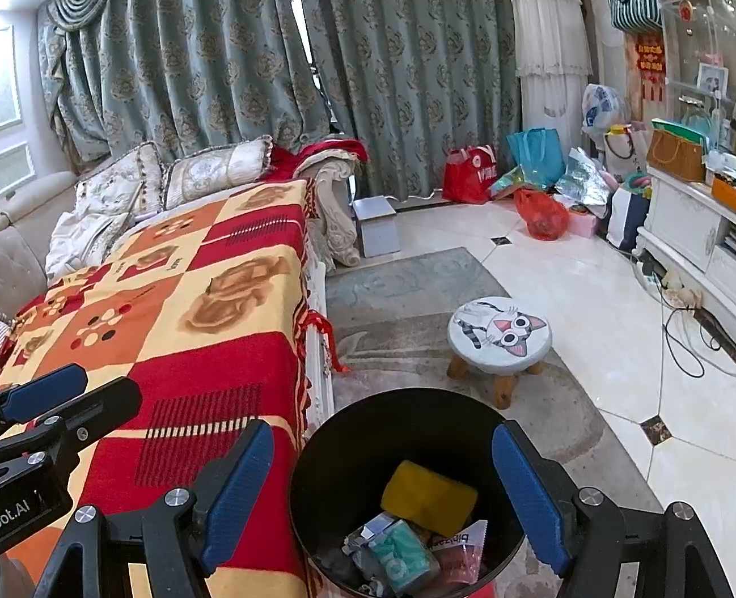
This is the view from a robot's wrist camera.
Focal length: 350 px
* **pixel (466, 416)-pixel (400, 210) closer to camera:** pixel (466, 416)
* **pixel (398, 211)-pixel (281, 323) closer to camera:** pixel (281, 323)
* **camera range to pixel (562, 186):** 1.7m
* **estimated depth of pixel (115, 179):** 1.6m
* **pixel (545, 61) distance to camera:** 1.5m
